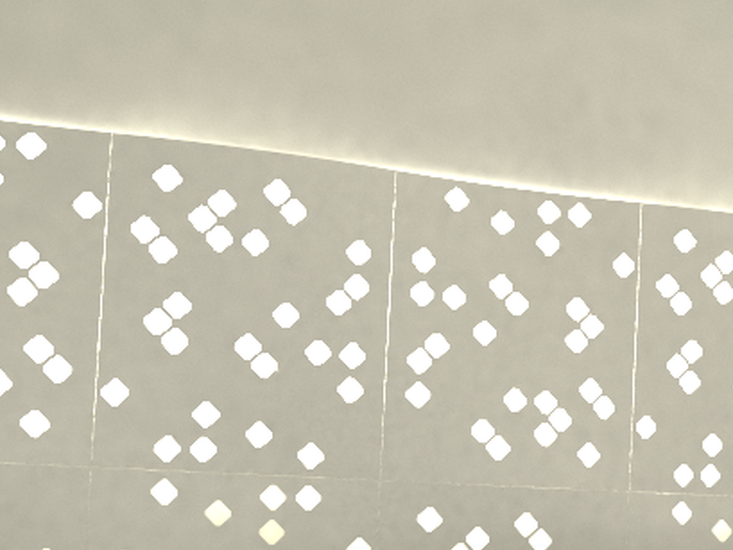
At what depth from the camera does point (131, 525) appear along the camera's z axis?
10.2 ft

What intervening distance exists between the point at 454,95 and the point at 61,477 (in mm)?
1182

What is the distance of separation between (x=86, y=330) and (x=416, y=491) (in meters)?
0.75

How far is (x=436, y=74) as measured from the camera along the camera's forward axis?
349cm

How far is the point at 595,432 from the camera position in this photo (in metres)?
3.47

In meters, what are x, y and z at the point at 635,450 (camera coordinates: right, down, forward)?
(0.60, 0.39, 3.51)

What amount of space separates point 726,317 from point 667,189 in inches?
13.0

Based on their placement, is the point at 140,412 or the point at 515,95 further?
the point at 515,95

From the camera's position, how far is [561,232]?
11.5ft

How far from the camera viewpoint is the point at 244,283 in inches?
127

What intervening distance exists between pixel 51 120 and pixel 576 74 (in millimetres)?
1180

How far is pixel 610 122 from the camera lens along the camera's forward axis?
363 centimetres

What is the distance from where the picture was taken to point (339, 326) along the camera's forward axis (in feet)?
10.8

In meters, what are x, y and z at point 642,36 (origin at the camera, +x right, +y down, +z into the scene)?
(0.64, -0.55, 3.68)

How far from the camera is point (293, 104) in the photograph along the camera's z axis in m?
3.37

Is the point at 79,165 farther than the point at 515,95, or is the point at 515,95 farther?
the point at 515,95

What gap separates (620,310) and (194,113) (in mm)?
1030

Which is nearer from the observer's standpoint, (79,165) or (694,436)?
(79,165)

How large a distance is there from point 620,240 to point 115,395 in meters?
1.17

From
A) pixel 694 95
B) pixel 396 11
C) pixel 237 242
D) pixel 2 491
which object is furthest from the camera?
pixel 694 95

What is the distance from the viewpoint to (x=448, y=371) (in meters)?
3.36

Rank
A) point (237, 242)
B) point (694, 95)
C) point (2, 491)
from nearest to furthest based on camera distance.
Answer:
point (2, 491)
point (237, 242)
point (694, 95)

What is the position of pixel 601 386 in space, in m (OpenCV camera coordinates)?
(0.52, 0.25, 3.49)
